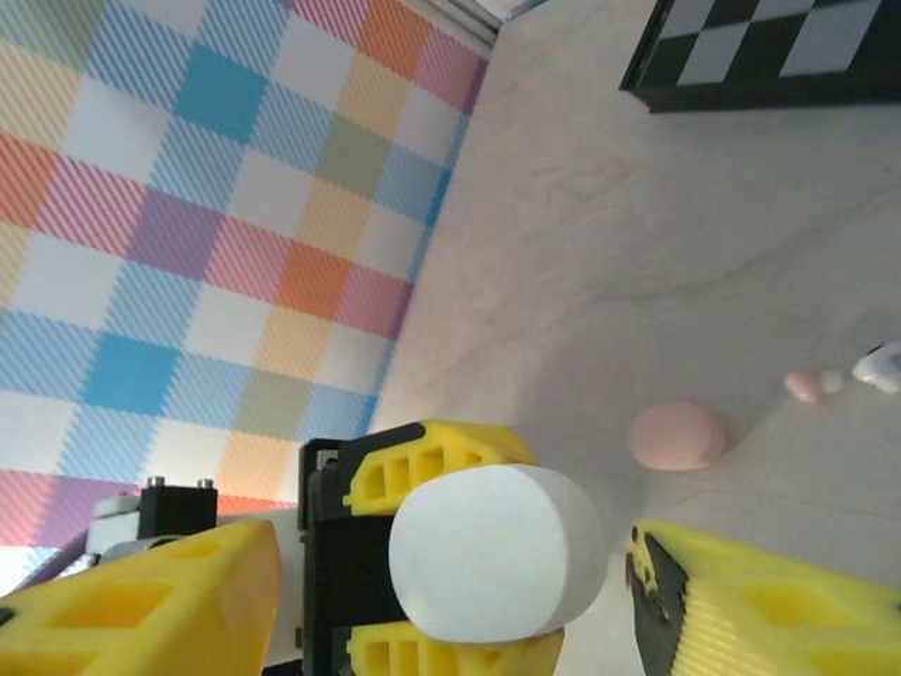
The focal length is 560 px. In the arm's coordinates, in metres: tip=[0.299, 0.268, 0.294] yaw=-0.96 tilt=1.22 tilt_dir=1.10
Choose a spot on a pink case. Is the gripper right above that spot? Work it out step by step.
Pink case: at (679, 435)
Going straight down, the gripper lands: right of the picture
Error right in the picture ≈ -0.097 m
Error up in the picture ≈ 0.103 m
Picture right, in the arm's axes = (cos(yaw), sin(yaw)) = (cos(-0.96), sin(-0.96)) = (0.574, -0.819)
Picture up, in the arm's axes = (-sin(yaw), cos(yaw)) = (0.819, 0.574)
Move = error right × picture right + error up × picture up = -0.097 × (0.574, -0.819) + 0.103 × (0.819, 0.574) = (0.029, 0.139) m
Target = tip + move = (0.299, 0.268) + (0.029, 0.139) = (0.328, 0.407) m
Length of the move = √(0.029² + 0.139²) = 0.142 m
Lined up (within 0.02 m)? 0.142 ≥ 0.02, so no
